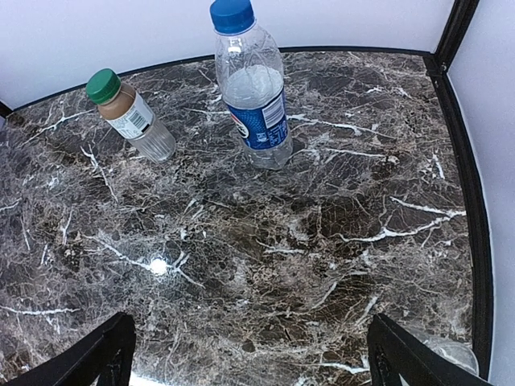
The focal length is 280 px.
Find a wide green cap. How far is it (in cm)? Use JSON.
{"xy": [105, 84], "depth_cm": 25.5}
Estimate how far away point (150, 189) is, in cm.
39.6
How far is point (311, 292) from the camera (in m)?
0.31
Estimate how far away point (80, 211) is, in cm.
41.1
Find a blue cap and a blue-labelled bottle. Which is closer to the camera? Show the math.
Blue cap: pixel (233, 18), depth ≈ 16.0 cm
Blue-labelled bottle: pixel (249, 60), depth ≈ 19.7 cm
Depths: 16.0 < 19.7
Answer: blue cap
